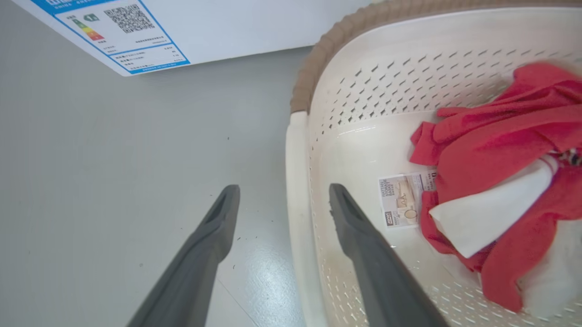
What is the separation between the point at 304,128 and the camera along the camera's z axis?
0.106 metres

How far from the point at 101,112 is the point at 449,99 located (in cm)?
40.1

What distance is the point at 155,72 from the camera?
0.266 meters

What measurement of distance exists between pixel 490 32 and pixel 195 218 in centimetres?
31.1

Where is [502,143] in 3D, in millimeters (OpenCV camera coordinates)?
(173, -16, 176)

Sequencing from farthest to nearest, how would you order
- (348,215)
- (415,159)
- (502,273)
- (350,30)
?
(415,159) → (502,273) → (350,30) → (348,215)

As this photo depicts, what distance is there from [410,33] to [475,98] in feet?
0.453

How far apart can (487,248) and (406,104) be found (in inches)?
5.97

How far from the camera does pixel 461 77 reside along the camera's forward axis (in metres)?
0.189

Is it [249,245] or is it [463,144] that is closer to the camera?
[463,144]

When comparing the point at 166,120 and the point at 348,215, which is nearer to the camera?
the point at 348,215

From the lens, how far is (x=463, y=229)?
192mm

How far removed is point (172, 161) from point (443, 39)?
11.07 inches

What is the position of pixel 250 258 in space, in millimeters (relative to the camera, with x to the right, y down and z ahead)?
(-45, 105, 248)

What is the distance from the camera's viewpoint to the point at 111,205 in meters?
0.258

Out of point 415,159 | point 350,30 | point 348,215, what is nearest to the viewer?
point 348,215

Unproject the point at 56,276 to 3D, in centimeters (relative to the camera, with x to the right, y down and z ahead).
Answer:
(-28.9, 14.1, 25.6)

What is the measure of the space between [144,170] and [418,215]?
1.039 feet

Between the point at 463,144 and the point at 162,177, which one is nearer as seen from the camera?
the point at 463,144

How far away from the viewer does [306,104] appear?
0.362 ft

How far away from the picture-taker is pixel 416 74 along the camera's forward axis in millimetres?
183

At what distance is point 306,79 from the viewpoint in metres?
0.114

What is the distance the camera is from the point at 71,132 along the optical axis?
10.49 inches
